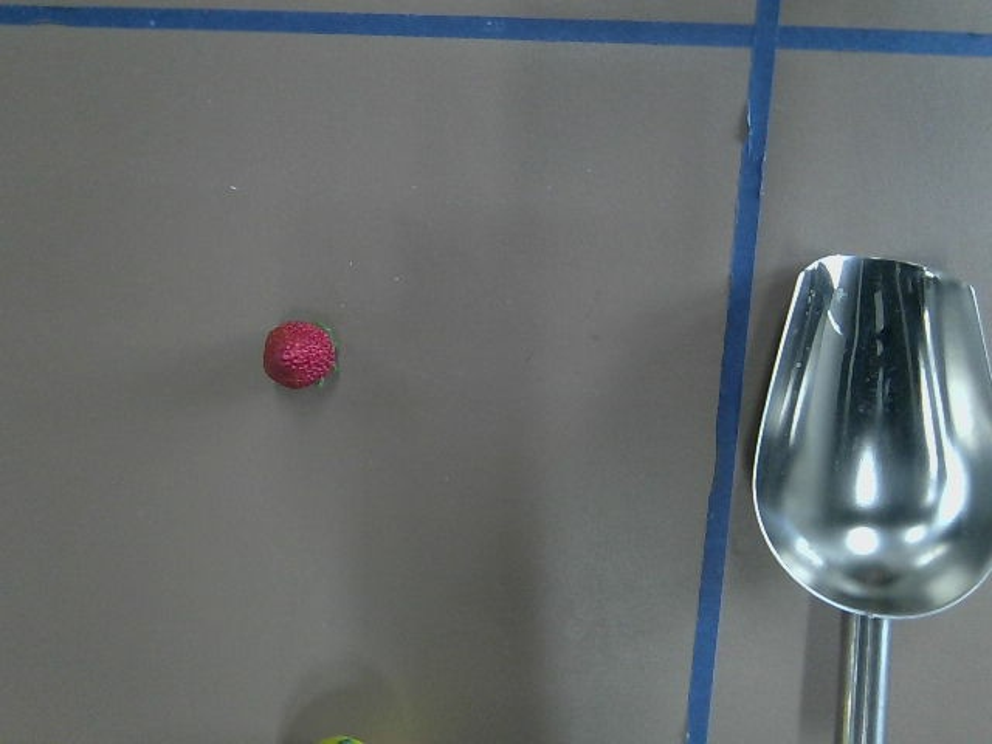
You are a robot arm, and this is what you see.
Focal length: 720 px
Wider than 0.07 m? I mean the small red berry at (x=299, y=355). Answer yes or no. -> no
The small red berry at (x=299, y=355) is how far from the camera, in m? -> 0.322 m
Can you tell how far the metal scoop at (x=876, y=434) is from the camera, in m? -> 0.301 m
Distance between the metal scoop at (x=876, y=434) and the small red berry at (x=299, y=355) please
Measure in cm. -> 25.1 cm
